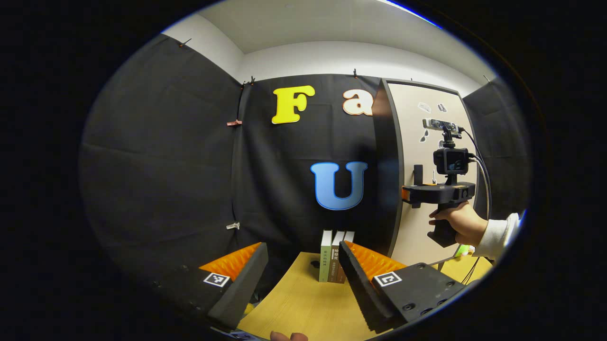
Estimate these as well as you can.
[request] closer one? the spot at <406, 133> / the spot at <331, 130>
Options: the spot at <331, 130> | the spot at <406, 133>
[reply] the spot at <406, 133>
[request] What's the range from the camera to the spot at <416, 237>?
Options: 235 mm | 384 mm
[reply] 384 mm
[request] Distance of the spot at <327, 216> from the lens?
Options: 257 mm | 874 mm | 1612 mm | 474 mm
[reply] 874 mm
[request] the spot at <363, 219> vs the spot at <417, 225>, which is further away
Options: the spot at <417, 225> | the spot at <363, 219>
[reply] the spot at <363, 219>
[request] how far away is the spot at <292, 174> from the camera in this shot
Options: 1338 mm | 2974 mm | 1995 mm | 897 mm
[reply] 897 mm
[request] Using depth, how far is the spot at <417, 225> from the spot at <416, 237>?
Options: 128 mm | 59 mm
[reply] 59 mm
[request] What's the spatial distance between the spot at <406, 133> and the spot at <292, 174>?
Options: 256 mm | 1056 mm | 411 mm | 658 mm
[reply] 658 mm
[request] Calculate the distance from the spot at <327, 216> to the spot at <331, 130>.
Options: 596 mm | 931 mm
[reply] 596 mm
